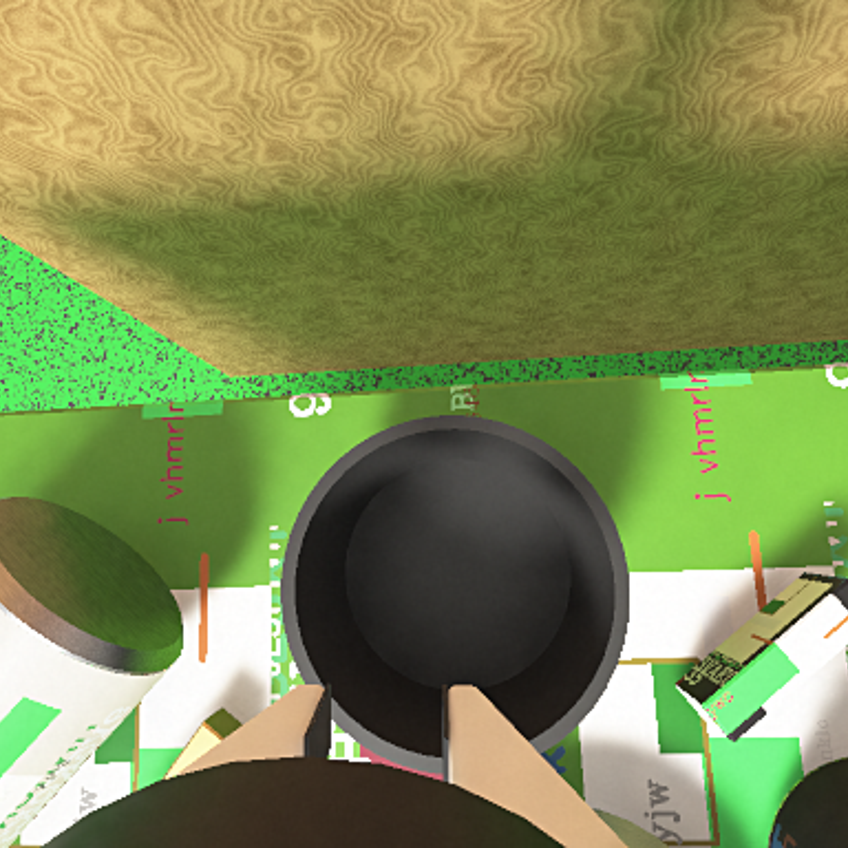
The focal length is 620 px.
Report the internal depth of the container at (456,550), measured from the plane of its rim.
5.4 centimetres
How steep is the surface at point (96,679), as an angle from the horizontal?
54°
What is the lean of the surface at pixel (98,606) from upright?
0°
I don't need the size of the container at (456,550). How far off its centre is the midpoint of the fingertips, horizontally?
2.7 centimetres
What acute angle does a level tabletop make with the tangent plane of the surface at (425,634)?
0°
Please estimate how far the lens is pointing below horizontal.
80°
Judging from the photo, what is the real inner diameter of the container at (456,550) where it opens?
8.2 centimetres
